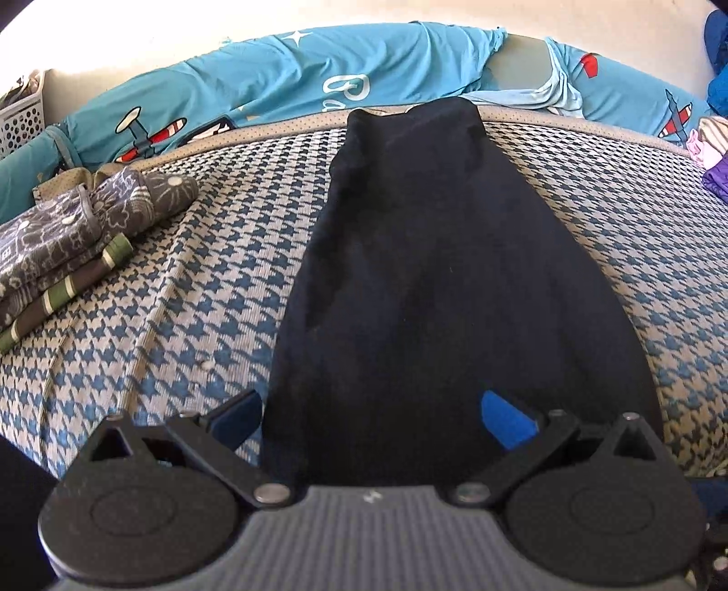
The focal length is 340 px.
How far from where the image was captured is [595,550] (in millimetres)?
38

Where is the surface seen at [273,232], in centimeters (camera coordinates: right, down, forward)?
(-8.4, -6.8, 27.6)

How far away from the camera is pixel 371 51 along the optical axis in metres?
0.42

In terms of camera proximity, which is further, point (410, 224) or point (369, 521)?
point (410, 224)

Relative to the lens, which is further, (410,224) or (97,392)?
(410,224)

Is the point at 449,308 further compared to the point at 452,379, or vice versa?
the point at 449,308

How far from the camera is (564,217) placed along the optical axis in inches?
10.90

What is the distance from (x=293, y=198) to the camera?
1.034ft

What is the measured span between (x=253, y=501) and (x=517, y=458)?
59 millimetres

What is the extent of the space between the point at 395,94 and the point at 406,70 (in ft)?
0.15

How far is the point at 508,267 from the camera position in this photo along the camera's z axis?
211 millimetres

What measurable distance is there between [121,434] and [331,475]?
8.4 centimetres

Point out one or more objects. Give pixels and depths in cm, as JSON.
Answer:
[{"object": "dark garment", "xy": [423, 273], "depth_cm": 20.8}, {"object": "turquoise aeroplane sheet", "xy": [282, 87], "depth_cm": 43.4}, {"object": "houndstooth bed cover", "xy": [191, 291], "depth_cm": 22.4}]

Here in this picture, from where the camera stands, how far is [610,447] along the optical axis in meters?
0.07

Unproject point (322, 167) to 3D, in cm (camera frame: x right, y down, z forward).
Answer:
(-5.6, -16.5, 35.9)

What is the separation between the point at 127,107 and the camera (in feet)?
1.34

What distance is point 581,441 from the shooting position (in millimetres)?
75

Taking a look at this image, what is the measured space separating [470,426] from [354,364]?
0.06m
